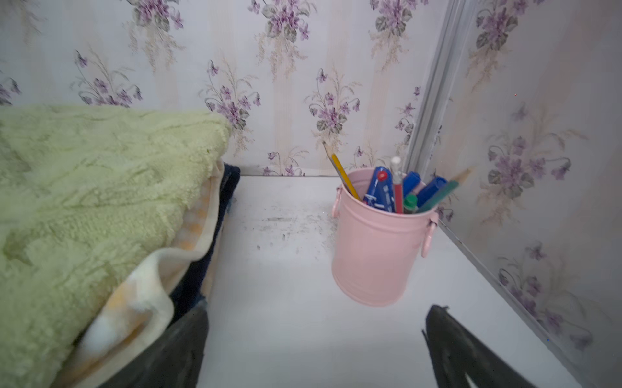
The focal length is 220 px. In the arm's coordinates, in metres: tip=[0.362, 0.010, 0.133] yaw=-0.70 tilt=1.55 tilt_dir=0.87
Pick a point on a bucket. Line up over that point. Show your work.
Bucket: at (376, 248)
Going straight down, the gripper lands: below the image
Gap right in the image ≈ 0.061 m
Gap up in the image ≈ 0.097 m
Image right, in the arm's axes = (cos(yaw), sin(yaw)) = (cos(-0.70), sin(-0.70)) = (0.765, -0.644)
Image up, in the arm's axes = (-sin(yaw), cos(yaw)) = (0.644, 0.765)
Move = gap right * image right + gap up * image up = 0.061 * (0.765, -0.644) + 0.097 * (0.644, 0.765) = (0.109, 0.035) m
New position = tip + move = (0.362, 0.010) + (0.109, 0.035) = (0.471, 0.045) m
Length of the move = sqrt(0.109^2 + 0.035^2) = 0.114 m
Already lined up (within 0.02 m)? 0.114 >= 0.02, so no
